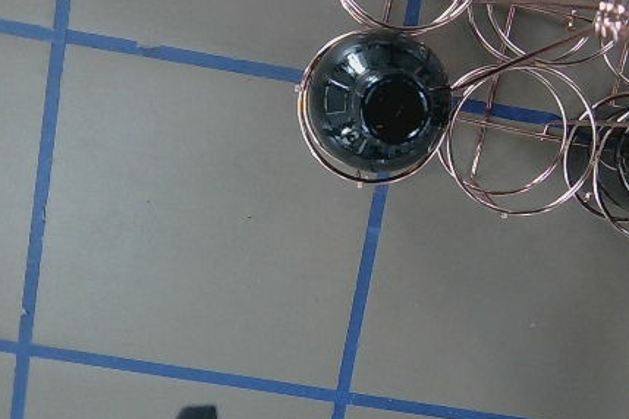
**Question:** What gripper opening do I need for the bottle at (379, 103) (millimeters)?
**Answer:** 70

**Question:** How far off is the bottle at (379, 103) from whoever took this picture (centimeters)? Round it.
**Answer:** 24

